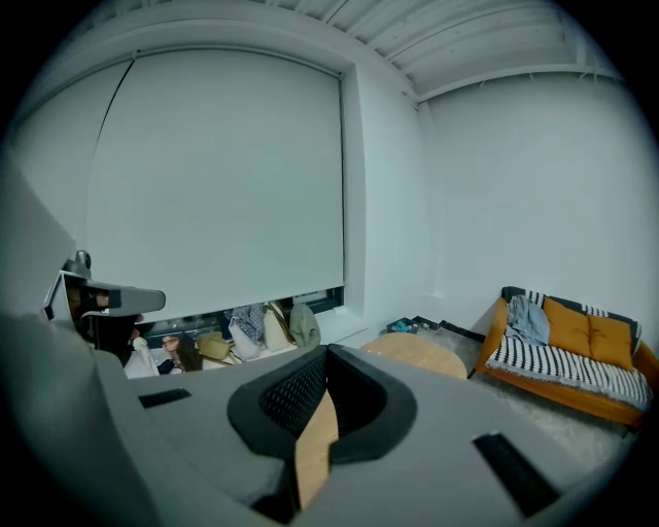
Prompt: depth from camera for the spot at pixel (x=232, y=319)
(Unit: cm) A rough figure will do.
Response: 66 cm.

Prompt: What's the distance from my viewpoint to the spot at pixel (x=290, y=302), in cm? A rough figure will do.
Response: 124 cm.

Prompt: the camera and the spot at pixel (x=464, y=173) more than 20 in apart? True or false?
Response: True.

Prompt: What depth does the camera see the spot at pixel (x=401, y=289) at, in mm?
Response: 1310 mm.

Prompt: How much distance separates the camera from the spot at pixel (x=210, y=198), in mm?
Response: 648 mm.

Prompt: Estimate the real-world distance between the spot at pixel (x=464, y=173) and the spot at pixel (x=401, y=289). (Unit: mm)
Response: 1335 mm.

